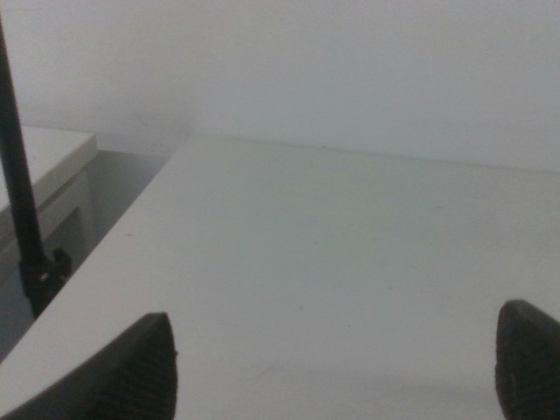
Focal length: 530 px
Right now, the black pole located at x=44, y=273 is 41.8 centimetres from the gripper tips.
